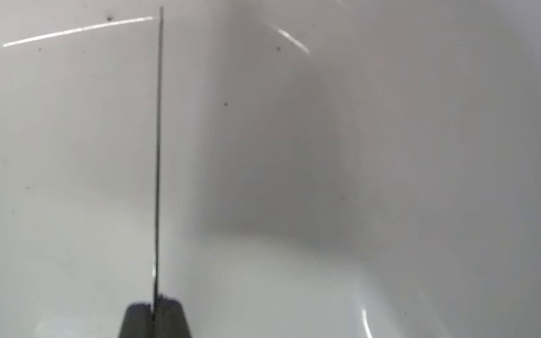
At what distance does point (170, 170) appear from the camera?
0.116m

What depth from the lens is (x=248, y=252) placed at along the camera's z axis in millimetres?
122

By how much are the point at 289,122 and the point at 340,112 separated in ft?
0.040

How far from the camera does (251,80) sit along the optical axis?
0.110 m

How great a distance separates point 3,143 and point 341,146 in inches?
3.73

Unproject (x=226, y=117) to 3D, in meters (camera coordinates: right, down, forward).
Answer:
(-0.012, -0.013, 0.113)

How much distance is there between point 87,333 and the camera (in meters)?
0.128

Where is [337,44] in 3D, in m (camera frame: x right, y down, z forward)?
(0.016, -0.028, 0.107)

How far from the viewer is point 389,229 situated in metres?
0.121

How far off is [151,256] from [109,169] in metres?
0.026

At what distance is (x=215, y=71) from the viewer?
110 mm

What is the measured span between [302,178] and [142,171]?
0.042 meters

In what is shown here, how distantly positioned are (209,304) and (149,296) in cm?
1.7

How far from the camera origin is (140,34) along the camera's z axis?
10.6cm

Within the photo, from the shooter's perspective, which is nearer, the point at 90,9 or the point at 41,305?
the point at 90,9

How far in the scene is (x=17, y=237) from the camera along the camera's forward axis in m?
0.120

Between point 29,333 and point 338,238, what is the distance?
9.6cm

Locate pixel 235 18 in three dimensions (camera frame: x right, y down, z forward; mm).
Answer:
(-8, -36, 106)

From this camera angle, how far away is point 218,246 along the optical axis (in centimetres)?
12.2

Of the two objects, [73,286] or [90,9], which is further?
[73,286]
